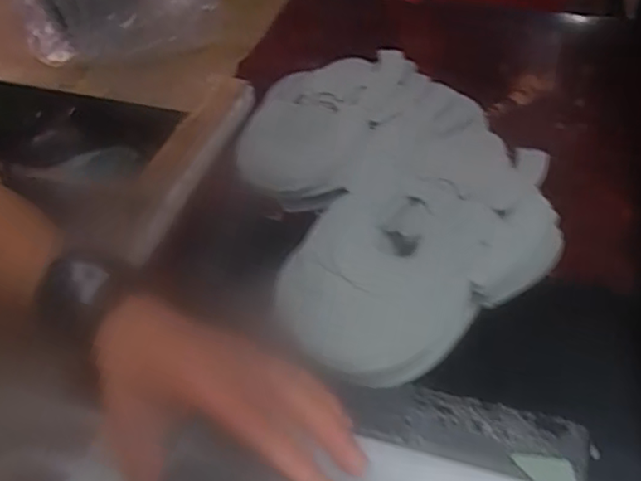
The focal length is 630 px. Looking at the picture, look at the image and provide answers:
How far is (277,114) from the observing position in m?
0.518

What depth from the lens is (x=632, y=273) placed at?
0.415 m

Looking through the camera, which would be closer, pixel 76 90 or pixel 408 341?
pixel 408 341

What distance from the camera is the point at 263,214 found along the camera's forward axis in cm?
48.1

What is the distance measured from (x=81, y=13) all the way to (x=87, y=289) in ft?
2.772

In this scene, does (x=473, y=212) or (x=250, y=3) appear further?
(x=250, y=3)

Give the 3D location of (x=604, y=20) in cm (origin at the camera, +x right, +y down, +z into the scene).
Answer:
(30.0, -23.2, 66.5)

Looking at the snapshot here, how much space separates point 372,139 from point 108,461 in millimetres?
305

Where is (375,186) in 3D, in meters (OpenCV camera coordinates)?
(0.038, -0.038, 0.439)

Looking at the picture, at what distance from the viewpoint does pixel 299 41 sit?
650 mm

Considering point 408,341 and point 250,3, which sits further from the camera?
point 250,3

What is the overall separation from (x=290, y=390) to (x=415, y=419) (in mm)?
93

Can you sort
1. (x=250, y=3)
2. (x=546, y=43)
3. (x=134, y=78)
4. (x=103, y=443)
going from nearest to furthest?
(x=103, y=443), (x=546, y=43), (x=134, y=78), (x=250, y=3)

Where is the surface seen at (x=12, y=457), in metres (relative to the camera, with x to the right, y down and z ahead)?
(-0.137, 0.096, 0.280)

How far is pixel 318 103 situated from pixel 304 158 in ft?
0.252

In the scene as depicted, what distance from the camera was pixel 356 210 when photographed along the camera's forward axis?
1.397 feet

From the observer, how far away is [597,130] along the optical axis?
537 millimetres

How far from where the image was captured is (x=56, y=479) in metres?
0.278

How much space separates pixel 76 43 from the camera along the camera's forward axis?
1.022 m

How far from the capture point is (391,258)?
0.390m

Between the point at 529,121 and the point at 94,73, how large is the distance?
2.417ft

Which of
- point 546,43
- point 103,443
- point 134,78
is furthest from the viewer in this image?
point 134,78

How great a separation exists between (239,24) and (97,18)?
9.99 inches
